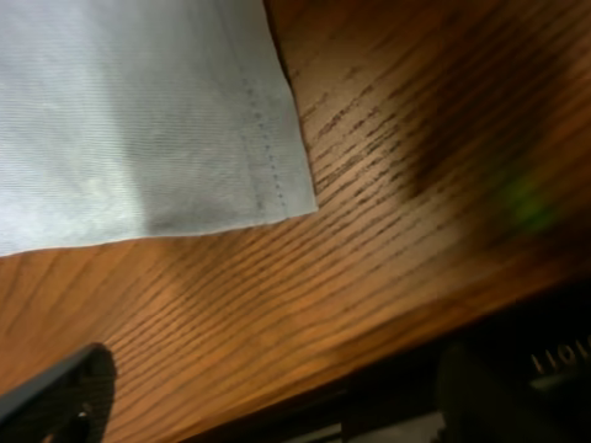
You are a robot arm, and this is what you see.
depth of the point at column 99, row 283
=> The point at column 99, row 283 sits 14.2cm from the camera.
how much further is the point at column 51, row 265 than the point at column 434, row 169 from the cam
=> Compared with the point at column 434, row 169, the point at column 51, row 265 is farther from the lens by 2.8cm.
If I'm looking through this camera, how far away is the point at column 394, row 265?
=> The camera sees the point at column 394, row 265 at a depth of 13.2cm.
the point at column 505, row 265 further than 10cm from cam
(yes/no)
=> yes
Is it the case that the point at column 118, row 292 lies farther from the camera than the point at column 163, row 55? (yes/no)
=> yes
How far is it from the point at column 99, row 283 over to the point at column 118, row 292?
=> Measured in 3D, the distance from the point at column 99, row 283 to the point at column 118, row 292 is 0.8cm.
